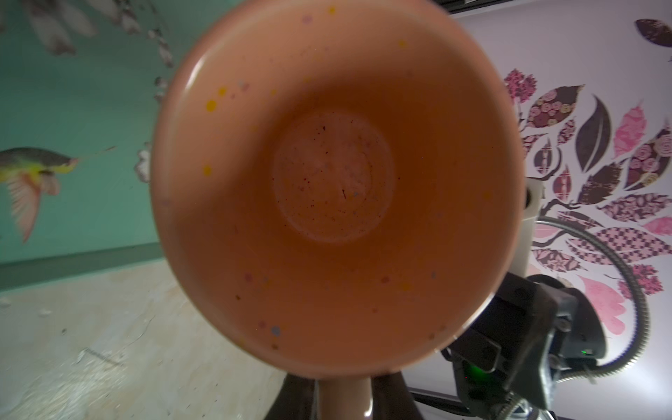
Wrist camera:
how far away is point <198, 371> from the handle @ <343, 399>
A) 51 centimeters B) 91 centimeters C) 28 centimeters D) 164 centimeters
C) 28 centimeters

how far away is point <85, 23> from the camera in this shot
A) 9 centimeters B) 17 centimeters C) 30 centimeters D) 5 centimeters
B) 17 centimeters

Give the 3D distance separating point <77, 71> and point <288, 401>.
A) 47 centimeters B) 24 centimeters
B) 24 centimeters

